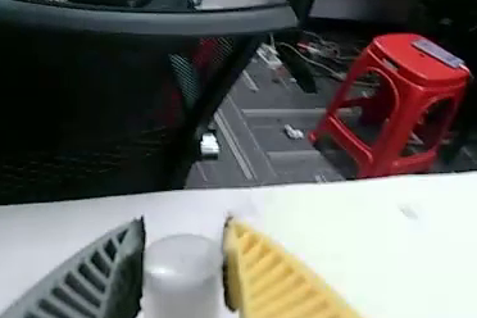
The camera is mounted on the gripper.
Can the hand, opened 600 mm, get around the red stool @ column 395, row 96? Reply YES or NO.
YES
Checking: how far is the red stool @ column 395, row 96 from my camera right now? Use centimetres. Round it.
About 181 cm
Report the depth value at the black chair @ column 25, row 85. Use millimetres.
About 670 mm
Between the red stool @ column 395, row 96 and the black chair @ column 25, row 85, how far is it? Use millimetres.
About 1398 mm
